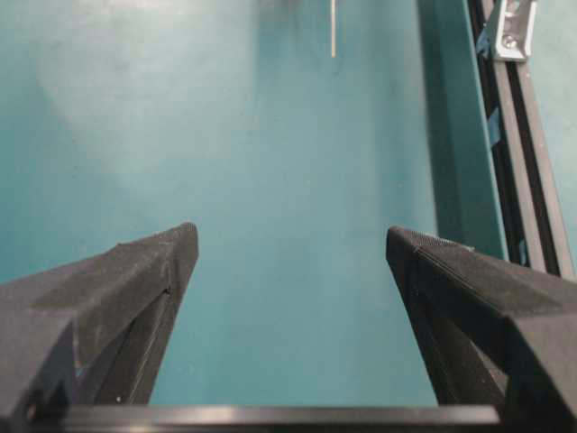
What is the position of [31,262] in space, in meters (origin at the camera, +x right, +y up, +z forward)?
(-0.118, -0.024, 0.273)

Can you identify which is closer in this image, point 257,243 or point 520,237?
point 520,237

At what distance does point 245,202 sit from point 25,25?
18.4 cm

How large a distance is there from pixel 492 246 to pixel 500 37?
11.4 centimetres

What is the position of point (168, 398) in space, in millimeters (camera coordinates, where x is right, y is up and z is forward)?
(-48, -80, 247)

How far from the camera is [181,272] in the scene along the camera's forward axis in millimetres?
153

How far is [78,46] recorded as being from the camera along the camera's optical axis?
34.4 centimetres

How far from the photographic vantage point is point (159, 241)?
0.462 ft

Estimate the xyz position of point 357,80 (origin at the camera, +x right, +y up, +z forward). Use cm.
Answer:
(4.7, 7.9, 34.5)

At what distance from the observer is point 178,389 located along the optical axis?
0.249 m

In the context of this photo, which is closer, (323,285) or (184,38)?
(323,285)

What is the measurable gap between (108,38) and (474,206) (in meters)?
0.236

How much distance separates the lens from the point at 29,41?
13.52 inches

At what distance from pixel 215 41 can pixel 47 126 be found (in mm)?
112

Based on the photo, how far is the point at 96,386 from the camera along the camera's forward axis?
4.82 inches

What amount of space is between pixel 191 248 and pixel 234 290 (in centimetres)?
11.4

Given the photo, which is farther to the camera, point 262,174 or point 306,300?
point 262,174

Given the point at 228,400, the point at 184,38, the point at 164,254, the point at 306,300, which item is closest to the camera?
the point at 164,254

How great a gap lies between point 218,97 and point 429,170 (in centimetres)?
12.6

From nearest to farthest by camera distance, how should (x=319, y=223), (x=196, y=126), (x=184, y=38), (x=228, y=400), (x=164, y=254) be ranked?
(x=164, y=254), (x=228, y=400), (x=319, y=223), (x=196, y=126), (x=184, y=38)

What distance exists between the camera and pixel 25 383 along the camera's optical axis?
8.8 centimetres

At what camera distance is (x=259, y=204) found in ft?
0.975

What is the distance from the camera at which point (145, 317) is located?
13.7cm
